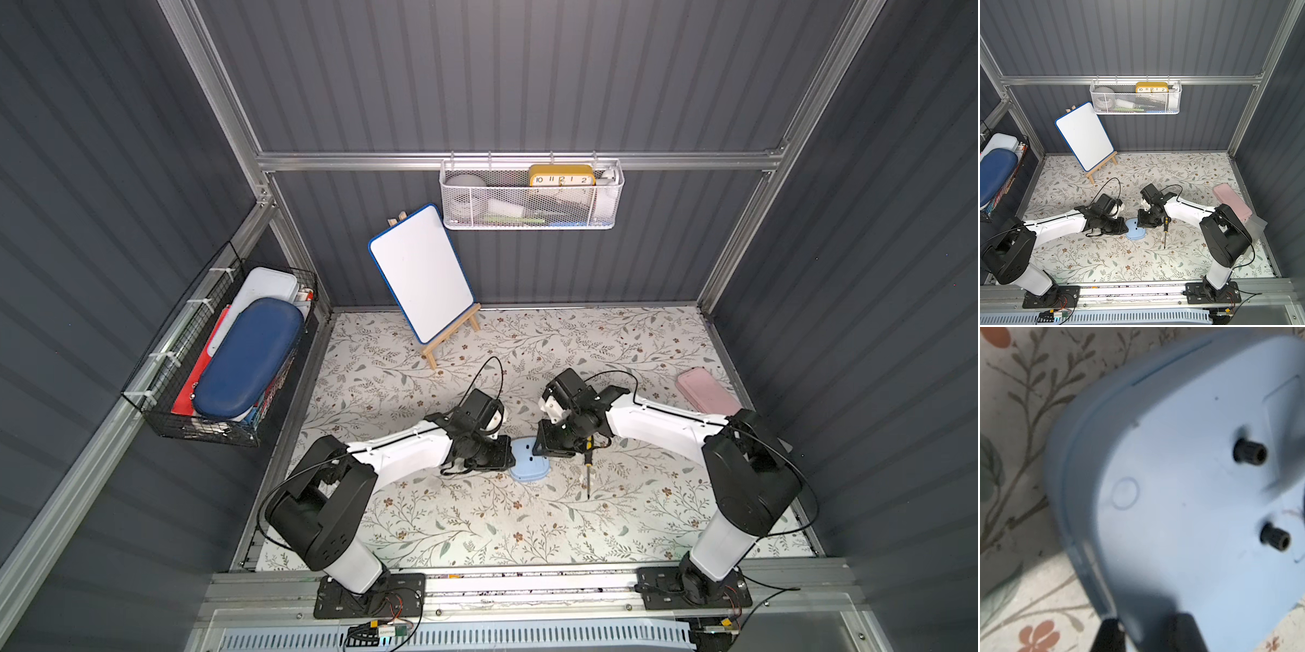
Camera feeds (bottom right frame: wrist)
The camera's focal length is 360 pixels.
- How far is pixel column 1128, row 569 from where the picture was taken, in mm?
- Close to 86 millimetres.
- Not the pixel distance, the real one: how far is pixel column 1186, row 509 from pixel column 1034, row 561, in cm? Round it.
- Roughly 5 centimetres in a straight line.
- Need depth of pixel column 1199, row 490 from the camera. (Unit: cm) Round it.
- Pixel column 1199, row 490 sits about 9 centimetres away.
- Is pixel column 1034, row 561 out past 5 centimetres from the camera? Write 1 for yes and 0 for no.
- 1
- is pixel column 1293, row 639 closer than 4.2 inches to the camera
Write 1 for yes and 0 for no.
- 0
